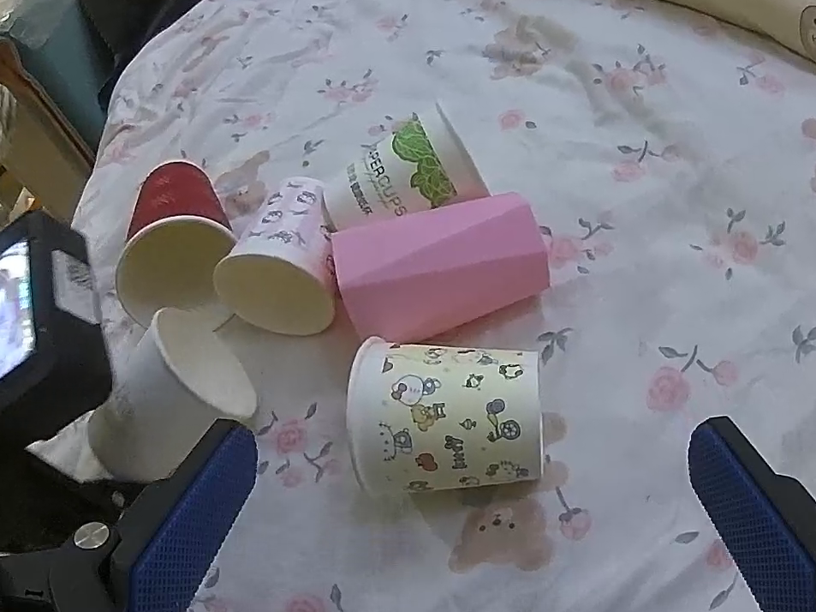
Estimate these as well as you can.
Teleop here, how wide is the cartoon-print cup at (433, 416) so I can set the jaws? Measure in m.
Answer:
The cartoon-print cup at (433, 416): about 0.072 meters.
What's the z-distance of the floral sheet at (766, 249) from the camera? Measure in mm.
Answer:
The floral sheet at (766, 249) sits about 250 millimeters away.
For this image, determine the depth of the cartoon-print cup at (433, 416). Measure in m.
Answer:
That's 0.189 meters.
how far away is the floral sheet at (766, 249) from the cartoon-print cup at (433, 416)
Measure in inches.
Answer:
They're about 7.6 inches apart.
